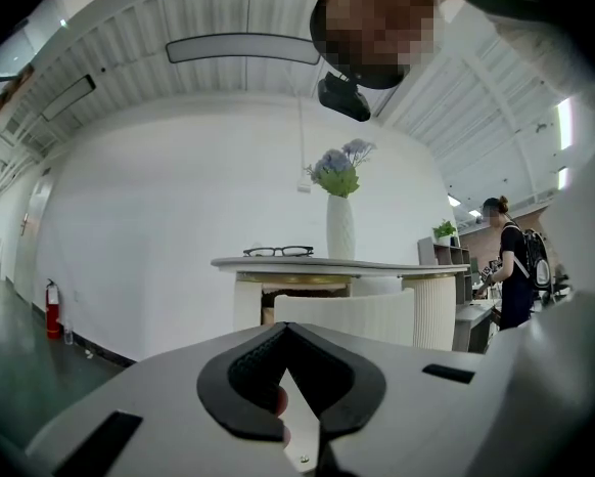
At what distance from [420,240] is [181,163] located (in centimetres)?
198.6

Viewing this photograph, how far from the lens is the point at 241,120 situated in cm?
110.6

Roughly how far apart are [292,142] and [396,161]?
111.3 cm

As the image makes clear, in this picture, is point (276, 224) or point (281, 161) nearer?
point (276, 224)

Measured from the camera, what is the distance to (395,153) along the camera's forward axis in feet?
4.771

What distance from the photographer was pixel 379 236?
42.73 inches

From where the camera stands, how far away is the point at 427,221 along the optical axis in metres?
1.294

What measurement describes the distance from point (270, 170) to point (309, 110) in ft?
3.094

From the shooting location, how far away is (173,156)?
89.0 cm

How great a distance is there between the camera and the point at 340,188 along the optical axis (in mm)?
392

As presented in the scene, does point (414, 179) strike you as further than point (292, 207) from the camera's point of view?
Yes

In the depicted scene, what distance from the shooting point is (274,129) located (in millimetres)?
1144

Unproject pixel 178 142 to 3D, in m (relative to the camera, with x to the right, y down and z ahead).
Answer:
(-0.937, -0.784, 0.927)

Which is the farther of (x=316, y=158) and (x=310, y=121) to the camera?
(x=310, y=121)

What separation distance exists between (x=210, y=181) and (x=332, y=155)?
0.867 m

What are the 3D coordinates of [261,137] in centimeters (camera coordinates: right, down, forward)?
(-27.8, -80.7, 109.0)

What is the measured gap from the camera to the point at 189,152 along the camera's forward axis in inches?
36.49
